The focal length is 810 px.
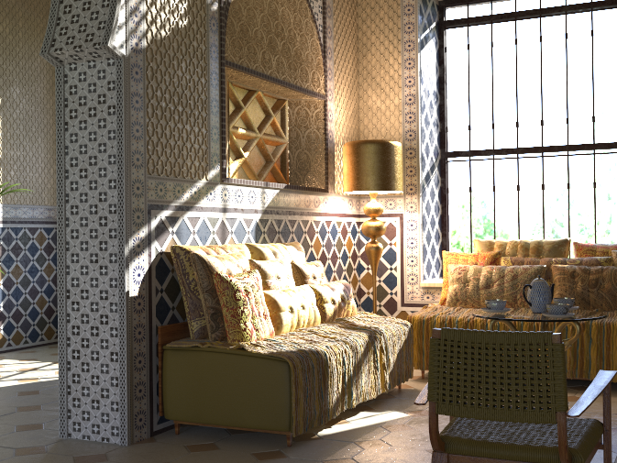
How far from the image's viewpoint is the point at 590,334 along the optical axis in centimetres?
843

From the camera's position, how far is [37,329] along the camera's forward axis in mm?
12535

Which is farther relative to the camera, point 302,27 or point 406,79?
point 406,79

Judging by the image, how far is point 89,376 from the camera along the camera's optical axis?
6.64m

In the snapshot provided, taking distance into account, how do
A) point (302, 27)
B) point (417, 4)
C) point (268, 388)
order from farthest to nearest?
point (417, 4), point (302, 27), point (268, 388)

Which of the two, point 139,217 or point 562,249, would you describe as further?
point 562,249

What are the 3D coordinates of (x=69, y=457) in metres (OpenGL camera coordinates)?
(-1.81, -1.71, -6.16)

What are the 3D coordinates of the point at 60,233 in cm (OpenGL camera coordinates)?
(-206, -2, -675)

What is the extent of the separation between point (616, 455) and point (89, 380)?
415 centimetres

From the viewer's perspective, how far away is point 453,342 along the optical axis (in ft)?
12.7

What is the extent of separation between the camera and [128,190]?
6.56m

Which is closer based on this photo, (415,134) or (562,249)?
(562,249)

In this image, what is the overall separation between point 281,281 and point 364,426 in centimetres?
157

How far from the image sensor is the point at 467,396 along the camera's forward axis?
12.5ft

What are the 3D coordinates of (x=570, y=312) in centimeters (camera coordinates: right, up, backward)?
(224, -69, -690)

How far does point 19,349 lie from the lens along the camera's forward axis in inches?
481

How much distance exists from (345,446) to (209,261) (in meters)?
1.89

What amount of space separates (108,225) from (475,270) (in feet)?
15.5

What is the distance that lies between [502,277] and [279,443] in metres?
3.99

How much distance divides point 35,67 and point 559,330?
9.26m

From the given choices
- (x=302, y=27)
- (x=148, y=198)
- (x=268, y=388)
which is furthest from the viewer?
(x=302, y=27)

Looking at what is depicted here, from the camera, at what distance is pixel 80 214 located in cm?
668

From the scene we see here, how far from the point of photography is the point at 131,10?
21.7 ft
